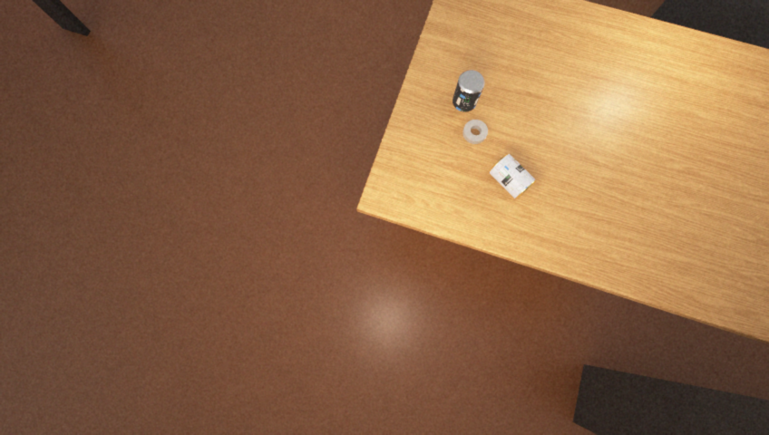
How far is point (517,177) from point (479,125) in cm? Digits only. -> 20.6
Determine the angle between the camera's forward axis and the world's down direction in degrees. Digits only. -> 15
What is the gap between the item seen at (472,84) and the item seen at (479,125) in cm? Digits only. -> 3.6
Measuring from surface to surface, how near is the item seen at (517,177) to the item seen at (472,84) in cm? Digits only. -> 18.1
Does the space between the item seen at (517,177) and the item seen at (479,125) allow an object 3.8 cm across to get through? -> yes
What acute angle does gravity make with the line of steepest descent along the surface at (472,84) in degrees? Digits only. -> 90
